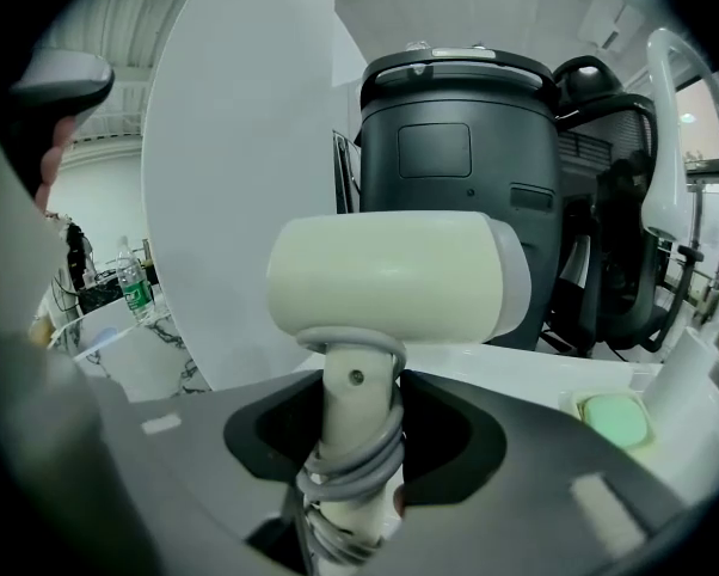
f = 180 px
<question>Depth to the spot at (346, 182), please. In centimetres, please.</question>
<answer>Around 69.4 centimetres.</answer>
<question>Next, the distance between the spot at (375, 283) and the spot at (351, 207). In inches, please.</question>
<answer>Around 29.7 inches.</answer>
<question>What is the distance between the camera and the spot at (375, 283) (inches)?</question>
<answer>Around 2.5 inches.</answer>
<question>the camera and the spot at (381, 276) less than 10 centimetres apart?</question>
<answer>Yes.</answer>
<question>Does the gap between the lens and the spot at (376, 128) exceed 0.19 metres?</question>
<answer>Yes.</answer>
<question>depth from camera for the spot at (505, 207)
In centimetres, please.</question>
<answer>Around 29.7 centimetres.</answer>
